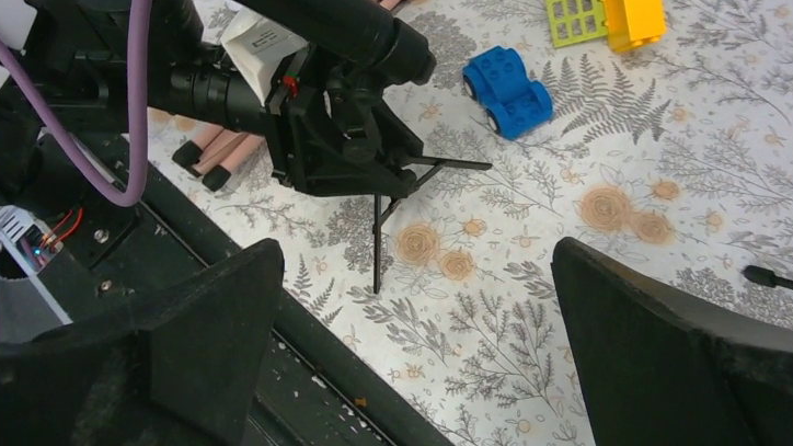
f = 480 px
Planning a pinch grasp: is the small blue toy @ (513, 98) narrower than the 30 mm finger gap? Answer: no
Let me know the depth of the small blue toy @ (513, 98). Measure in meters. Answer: approx. 0.457 m
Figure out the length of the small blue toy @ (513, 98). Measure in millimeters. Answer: approx. 88 mm
